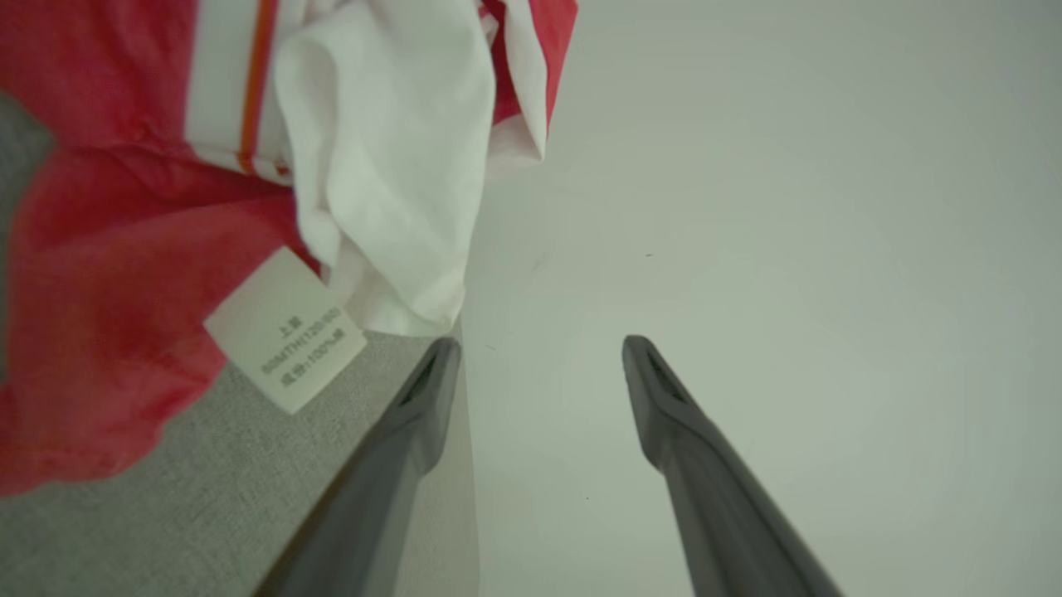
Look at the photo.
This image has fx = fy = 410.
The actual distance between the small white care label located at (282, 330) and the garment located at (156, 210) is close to 38 millimeters.
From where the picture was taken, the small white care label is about 85 millimeters away.
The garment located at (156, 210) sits 85 millimeters from the camera.
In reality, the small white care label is 28 millimeters wide.
